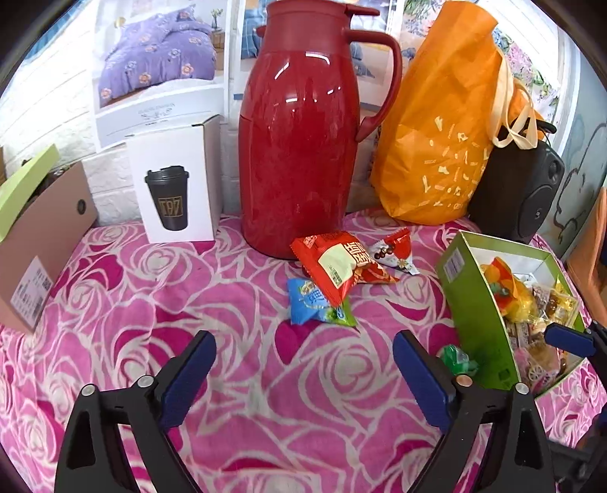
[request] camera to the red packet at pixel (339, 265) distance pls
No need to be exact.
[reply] 21 centimeters
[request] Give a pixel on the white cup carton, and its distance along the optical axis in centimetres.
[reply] (176, 182), 22 centimeters
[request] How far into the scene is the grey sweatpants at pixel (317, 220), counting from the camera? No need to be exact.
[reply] I can't find the grey sweatpants in this picture.
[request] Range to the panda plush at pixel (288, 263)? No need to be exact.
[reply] No panda plush in view, so I can't say.
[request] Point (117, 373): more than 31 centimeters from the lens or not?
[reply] No
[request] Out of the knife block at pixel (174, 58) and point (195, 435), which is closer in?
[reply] The camera can't see the knife block from here.
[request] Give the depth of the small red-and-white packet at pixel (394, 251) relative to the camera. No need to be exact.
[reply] 25 centimeters
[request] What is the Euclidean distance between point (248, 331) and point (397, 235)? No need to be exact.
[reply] 18 centimeters
